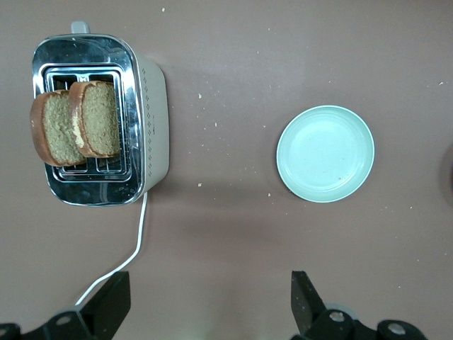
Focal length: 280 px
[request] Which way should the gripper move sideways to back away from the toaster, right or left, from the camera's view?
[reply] Right
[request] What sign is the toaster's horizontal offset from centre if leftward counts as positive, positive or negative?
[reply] Positive
